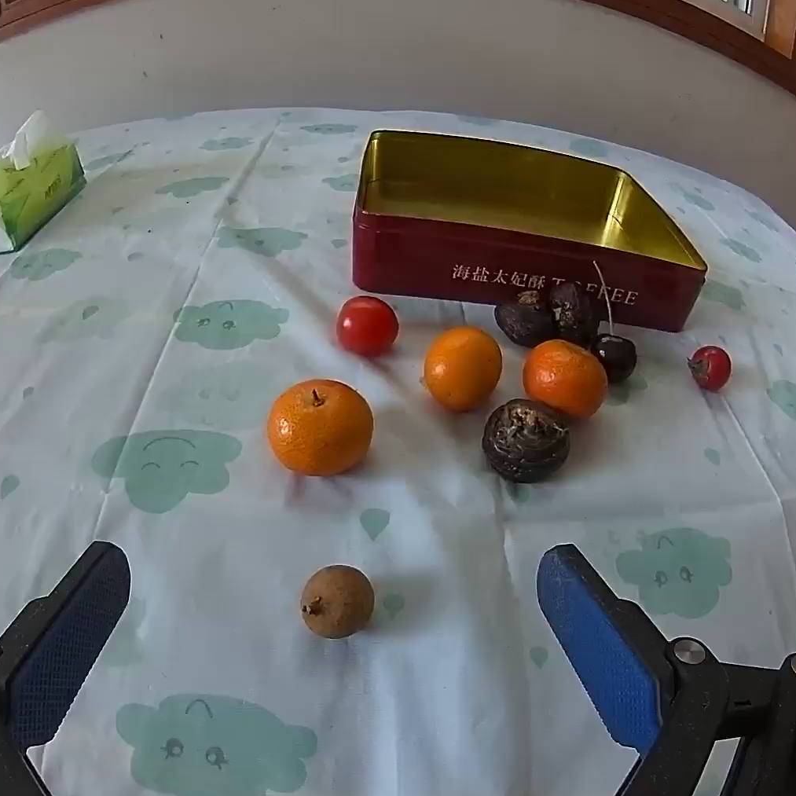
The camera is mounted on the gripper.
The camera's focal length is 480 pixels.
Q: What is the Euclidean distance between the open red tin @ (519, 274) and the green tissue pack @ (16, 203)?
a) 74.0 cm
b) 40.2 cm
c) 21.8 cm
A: b)
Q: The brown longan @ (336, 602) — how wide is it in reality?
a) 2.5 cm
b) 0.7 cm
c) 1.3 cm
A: a)
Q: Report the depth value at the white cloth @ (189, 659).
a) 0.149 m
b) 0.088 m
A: a)
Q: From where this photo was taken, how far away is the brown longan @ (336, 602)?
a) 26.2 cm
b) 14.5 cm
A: b)
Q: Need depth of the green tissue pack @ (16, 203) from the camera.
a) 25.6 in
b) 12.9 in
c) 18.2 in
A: b)
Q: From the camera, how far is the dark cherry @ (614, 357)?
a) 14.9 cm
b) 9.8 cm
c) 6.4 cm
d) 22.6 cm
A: d)
